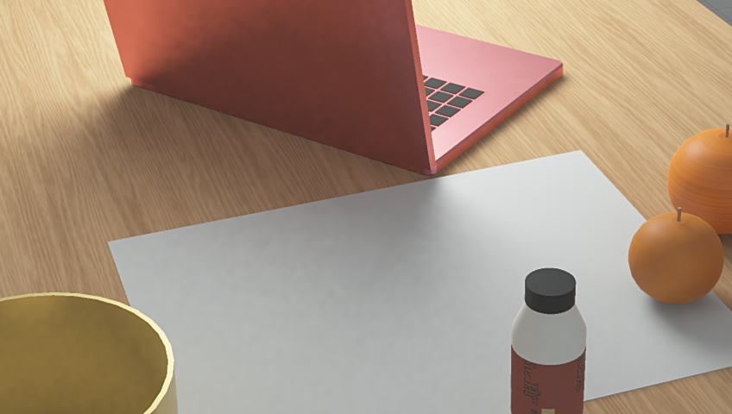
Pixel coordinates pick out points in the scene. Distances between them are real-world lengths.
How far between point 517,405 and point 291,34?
1.353 ft

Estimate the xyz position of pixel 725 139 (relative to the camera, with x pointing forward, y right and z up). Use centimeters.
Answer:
(115.6, 26.0, 4.9)

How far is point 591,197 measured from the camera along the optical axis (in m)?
1.235

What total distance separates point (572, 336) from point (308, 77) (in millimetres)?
418

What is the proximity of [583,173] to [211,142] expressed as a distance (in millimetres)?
310

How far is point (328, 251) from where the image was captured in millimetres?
1182

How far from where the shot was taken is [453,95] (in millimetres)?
1365

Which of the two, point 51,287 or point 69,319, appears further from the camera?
point 51,287

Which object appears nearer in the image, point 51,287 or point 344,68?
point 51,287

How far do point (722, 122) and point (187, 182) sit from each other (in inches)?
17.57

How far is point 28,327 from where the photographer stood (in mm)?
985

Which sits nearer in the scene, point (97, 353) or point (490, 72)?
point (97, 353)

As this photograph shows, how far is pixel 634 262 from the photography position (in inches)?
43.03

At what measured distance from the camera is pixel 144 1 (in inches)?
52.88

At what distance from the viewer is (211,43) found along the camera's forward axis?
1326 mm

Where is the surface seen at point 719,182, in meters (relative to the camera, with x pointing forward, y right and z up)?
(1.140, 0.252, 0.018)

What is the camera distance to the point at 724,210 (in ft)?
3.757
